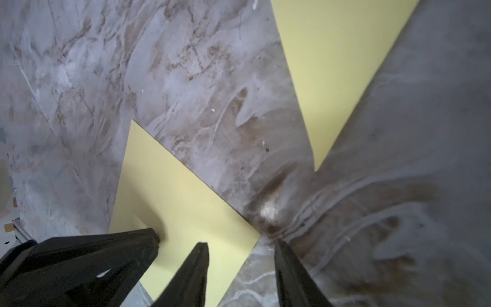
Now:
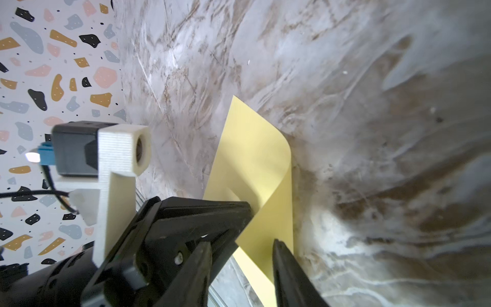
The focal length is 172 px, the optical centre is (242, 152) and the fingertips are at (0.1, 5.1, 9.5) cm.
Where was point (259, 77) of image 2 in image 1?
[152, 106]
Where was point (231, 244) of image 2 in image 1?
[128, 279]
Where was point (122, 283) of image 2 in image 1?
out of view
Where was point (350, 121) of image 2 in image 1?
[220, 149]
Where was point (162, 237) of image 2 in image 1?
[19, 298]
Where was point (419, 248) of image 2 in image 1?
[270, 246]
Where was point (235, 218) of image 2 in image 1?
[133, 251]
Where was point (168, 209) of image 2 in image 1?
[42, 256]
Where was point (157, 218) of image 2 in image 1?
[19, 273]
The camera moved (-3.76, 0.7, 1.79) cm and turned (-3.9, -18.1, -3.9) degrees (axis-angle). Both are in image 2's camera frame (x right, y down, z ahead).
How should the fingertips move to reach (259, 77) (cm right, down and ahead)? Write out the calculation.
Match in image 1: (152, 106)
Lens distortion: small
Corrected for the turn = (152, 106) rotated by (3.9, 18.1, 3.9) degrees = (215, 95)
Disparity in x = 215 − 259 = -44 px
Pixels from centre = 215 − 242 = -27 px
Depth = (focal length × move right − pixels from centre × move ahead) / disparity = (172 × (-3.76) − (-27) × 1.79) / (-44) = (-646.72 − (-48.33)) / (-44) = -598.39 / (-44) = 13.6 cm
Right of the camera ≈ 1.4 cm
Down from the camera ≈ -5.6 cm
Offset = (right, down, depth) − fingertips = (1.4, -5.6, 13.6) − (0.1, 5.1, 9.5) = (1.3, -10.7, 4.1) cm
Between the fingers? no
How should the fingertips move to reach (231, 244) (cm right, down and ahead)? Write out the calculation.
Match in image 1: (128, 279)
Lens distortion: small
Corrected for the turn = (128, 279) rotated by (3.9, 18.1, 3.9) degrees = (191, 241)
Disparity in x = 191 − 231 = -40 px
Pixels from centre = 191 − 242 = -51 px
Depth = (focal length × move right − pixels from centre × move ahead) / disparity = (172 × (-3.76) − (-51) × 1.79) / (-40) = (-646.72 − (-91.29)) / (-40) = -555.43 / (-40) = 13.9 cm
Right of the camera ≈ -0.9 cm
Down from the camera ≈ 6.9 cm
Offset = (right, down, depth) − fingertips = (-0.9, 6.9, 13.9) − (0.1, 5.1, 9.5) = (-1.0, 1.8, 4.4) cm
Between the fingers? no
